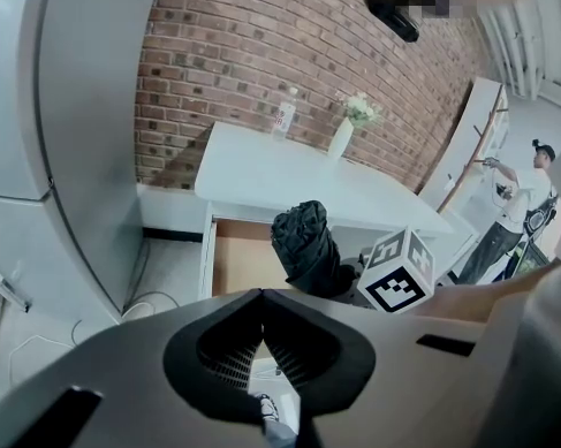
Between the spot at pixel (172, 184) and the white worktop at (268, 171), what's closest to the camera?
The nearer one is the white worktop at (268, 171).
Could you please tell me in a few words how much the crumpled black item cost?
Sorry, the photo can't show that.
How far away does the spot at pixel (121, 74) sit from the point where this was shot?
The spot at pixel (121, 74) sits about 27.8 cm away.
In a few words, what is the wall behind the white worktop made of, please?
Reddish-brown bricks.
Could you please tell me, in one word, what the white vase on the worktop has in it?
Flowers
